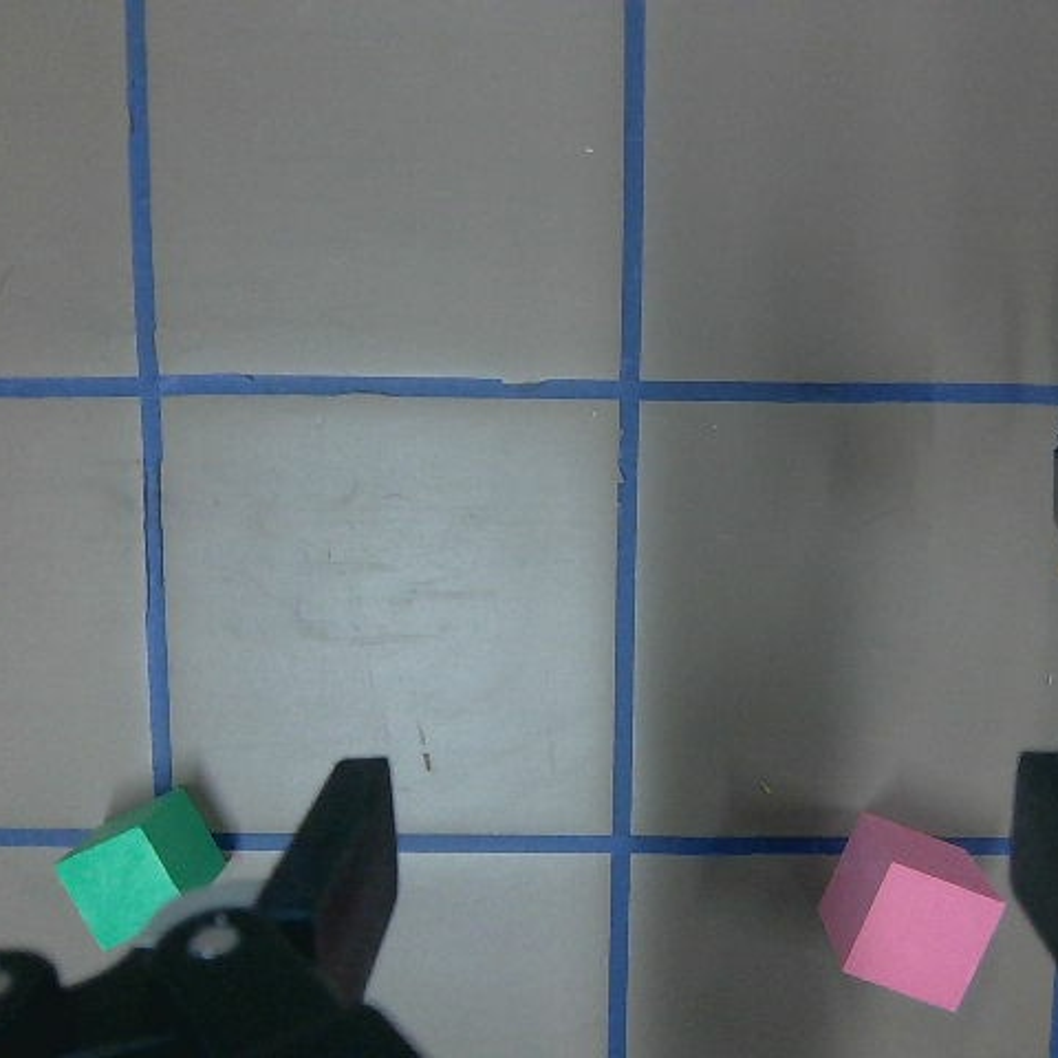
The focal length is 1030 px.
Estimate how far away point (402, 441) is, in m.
0.512
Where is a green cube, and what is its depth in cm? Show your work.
Location: (153, 854)
Edges: (110, 820), (165, 903)
Apparent size = √((165 - 110)² + (903 - 820)²) = 100 px
Real size ≈ 4.9 cm
Depth = focal length · real size / apparent size = 1030 · 4.9 / 100 = 50.5 cm
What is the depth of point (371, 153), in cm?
49.5
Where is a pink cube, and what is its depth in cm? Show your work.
Location: (911, 913)
Edges: (834, 878), (986, 948)
Apparent size = √((986 - 834)² + (948 - 878)²) = 167 px
Real size ≈ 7.9 cm
Depth = focal length · real size / apparent size = 1030 · 7.9 / 167 = 48.7 cm
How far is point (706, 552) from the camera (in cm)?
52.1
